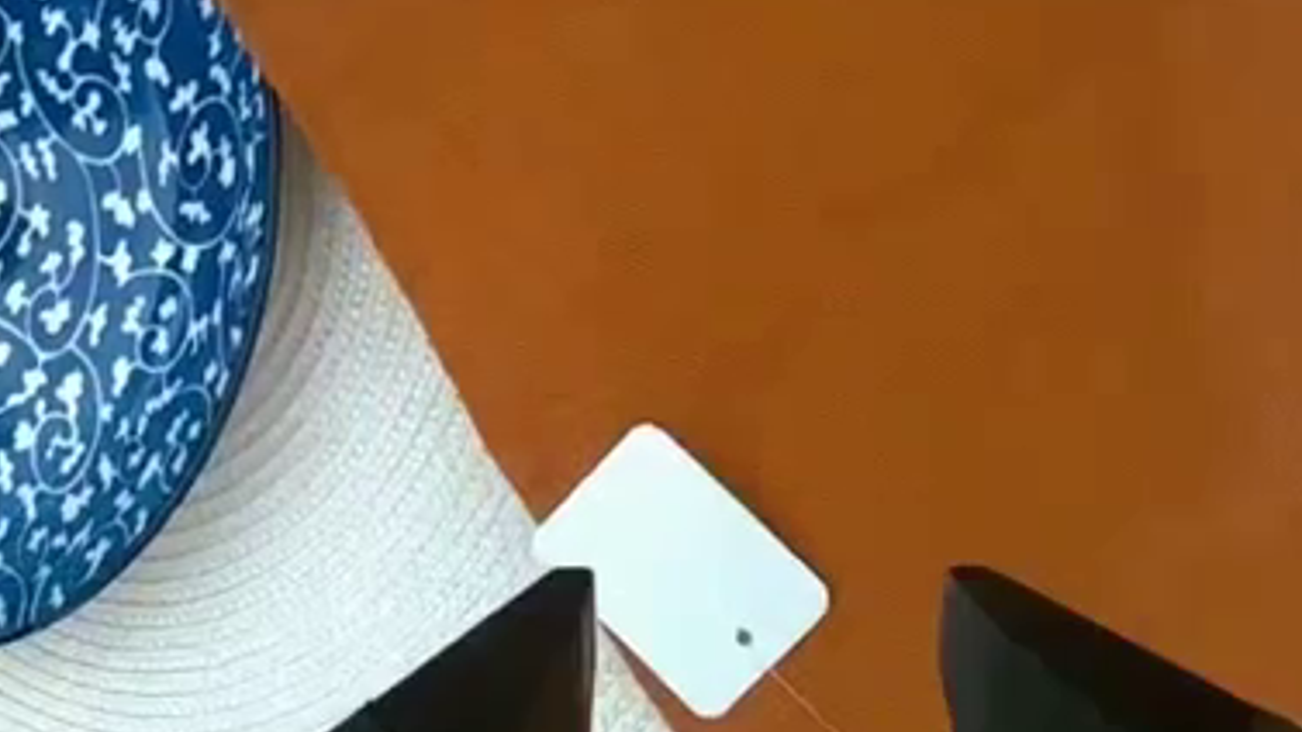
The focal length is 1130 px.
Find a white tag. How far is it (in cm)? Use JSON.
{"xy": [688, 616], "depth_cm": 21.7}
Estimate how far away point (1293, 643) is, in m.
0.188
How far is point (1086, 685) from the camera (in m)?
0.078
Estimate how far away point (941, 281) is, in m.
0.203
